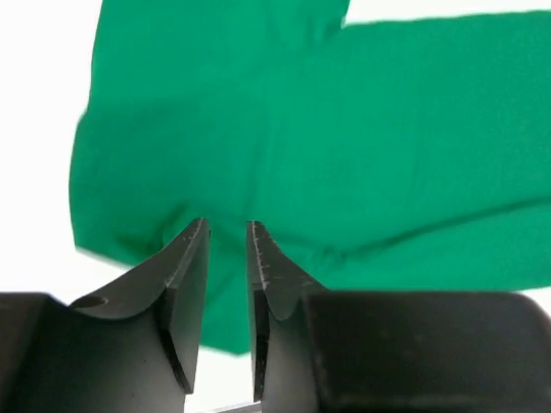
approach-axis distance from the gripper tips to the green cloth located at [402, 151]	175mm
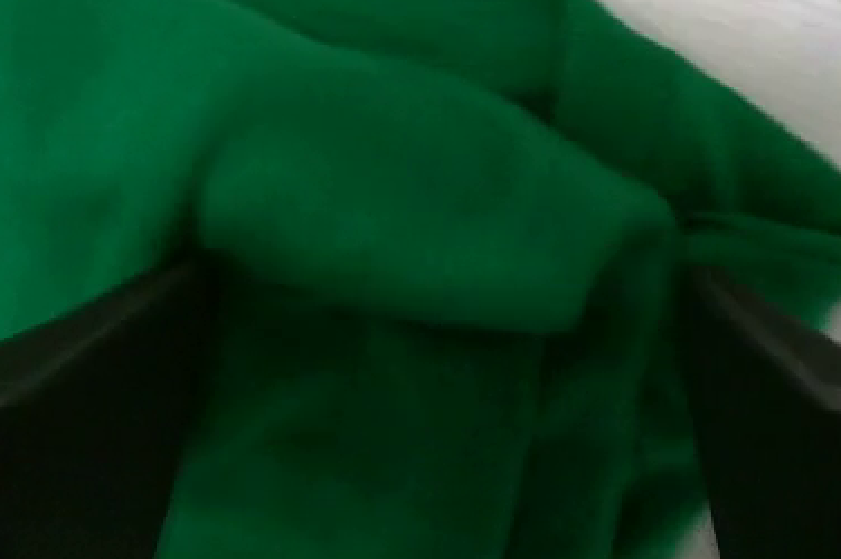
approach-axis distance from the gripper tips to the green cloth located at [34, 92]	20mm
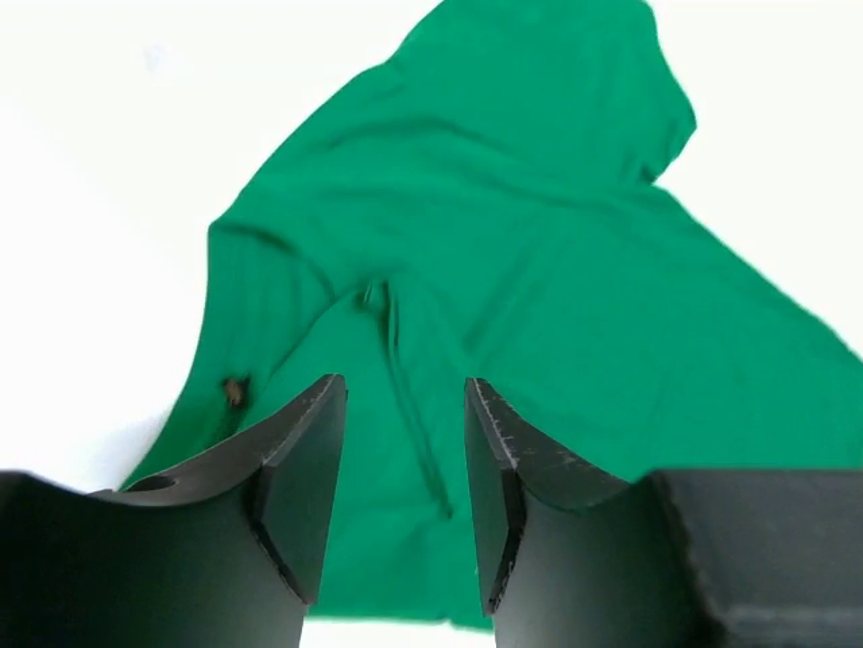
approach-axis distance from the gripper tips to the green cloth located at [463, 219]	160mm
